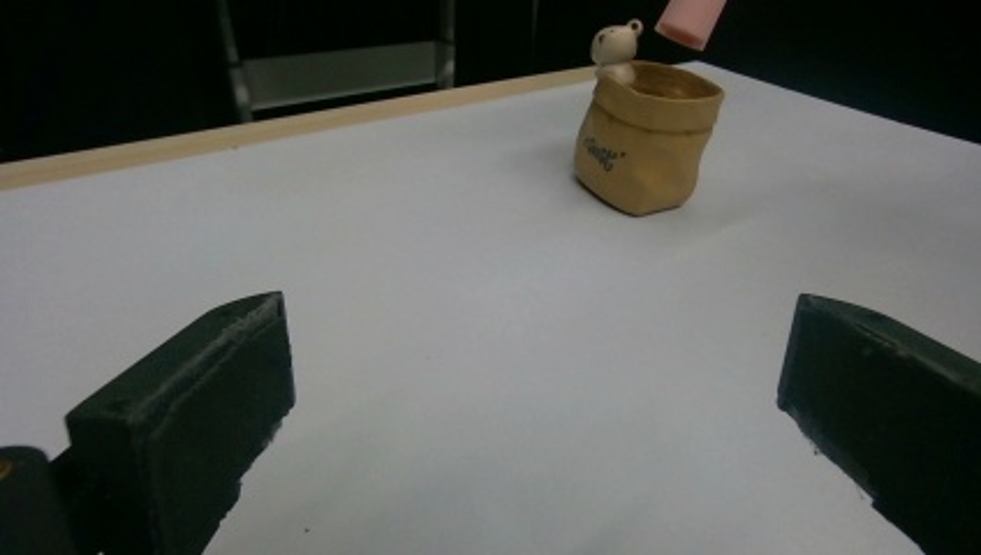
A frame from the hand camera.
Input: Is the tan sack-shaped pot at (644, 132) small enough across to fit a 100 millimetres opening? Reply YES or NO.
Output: YES
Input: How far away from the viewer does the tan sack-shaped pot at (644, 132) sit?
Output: about 29.3 centimetres
